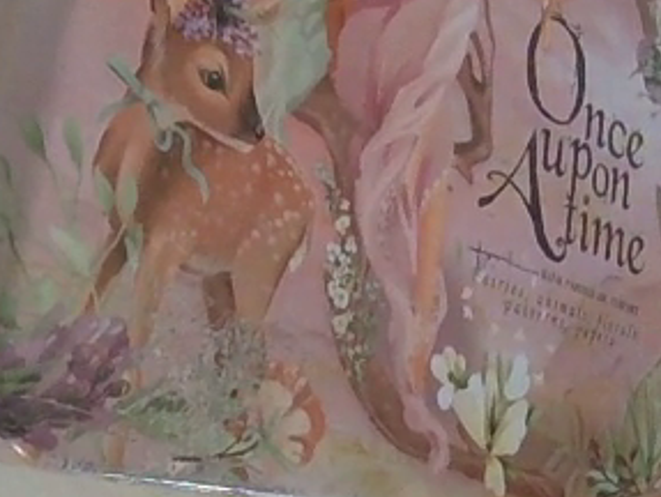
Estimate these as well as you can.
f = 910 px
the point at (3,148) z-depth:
13 cm
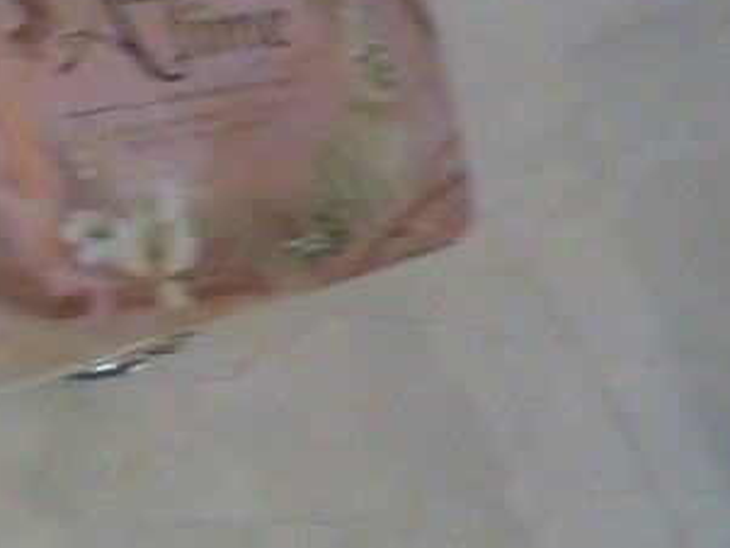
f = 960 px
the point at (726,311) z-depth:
59 cm
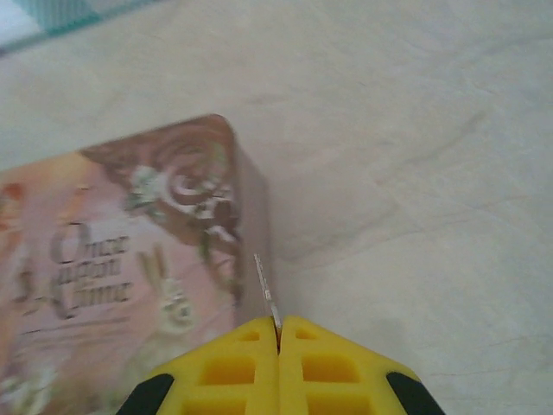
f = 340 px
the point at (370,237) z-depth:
24 cm
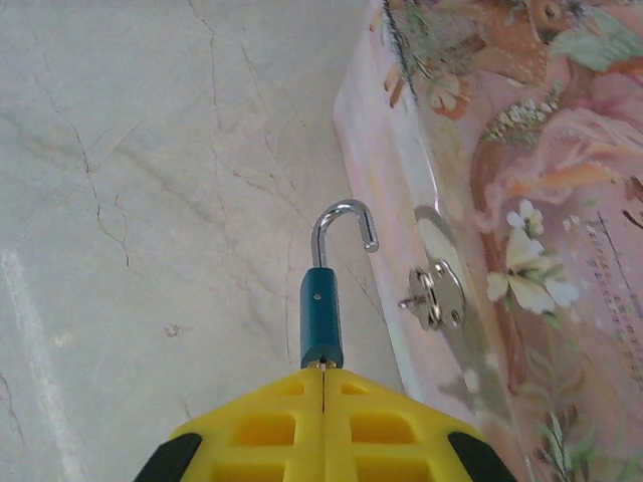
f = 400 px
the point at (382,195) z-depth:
17 cm
